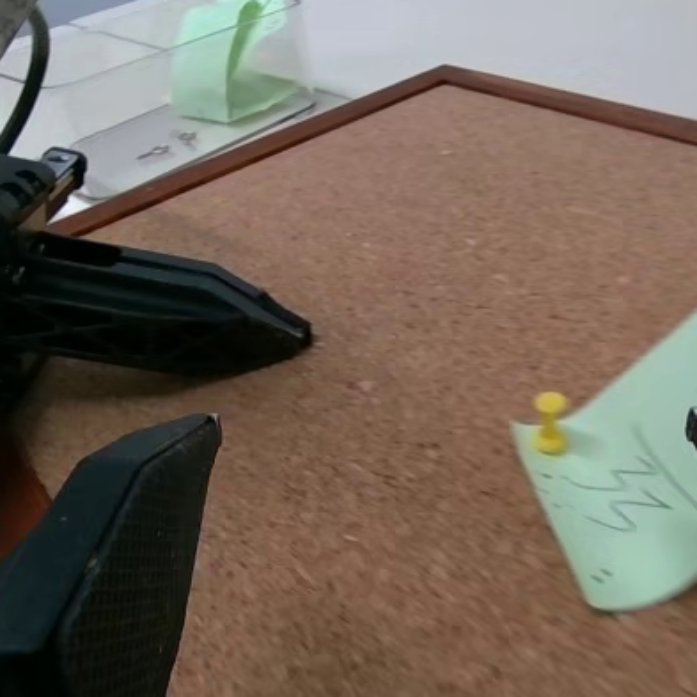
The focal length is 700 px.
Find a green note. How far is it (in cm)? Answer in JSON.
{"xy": [215, 86], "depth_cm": 38.1}
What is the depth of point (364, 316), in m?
0.21
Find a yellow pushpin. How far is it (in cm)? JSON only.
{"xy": [550, 405], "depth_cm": 15.2}
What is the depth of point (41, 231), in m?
0.18
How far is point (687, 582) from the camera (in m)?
0.13
